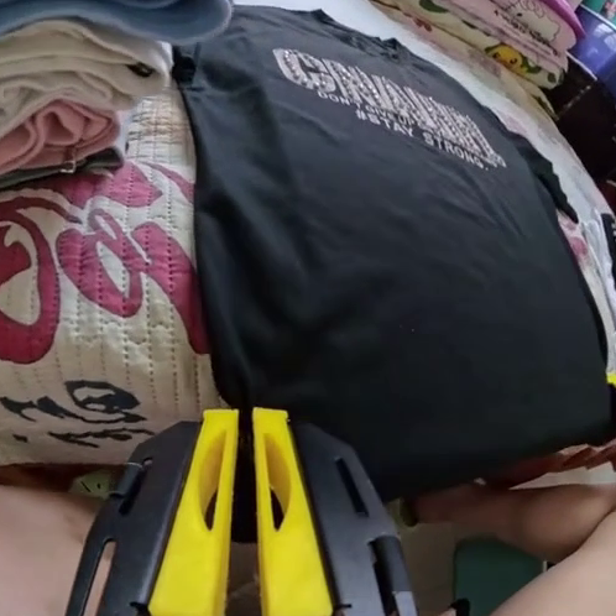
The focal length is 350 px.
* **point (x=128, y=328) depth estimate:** 17.8 centimeters.
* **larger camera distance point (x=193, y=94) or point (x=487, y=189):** Point (x=487, y=189).
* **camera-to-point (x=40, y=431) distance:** 18.5 centimeters.
